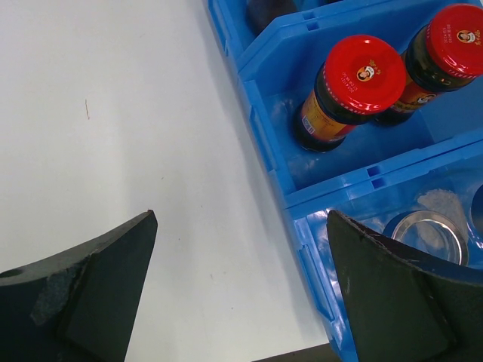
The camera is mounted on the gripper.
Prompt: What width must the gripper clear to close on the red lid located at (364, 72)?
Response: 6.5 centimetres

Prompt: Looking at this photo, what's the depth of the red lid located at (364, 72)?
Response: 23.3 centimetres

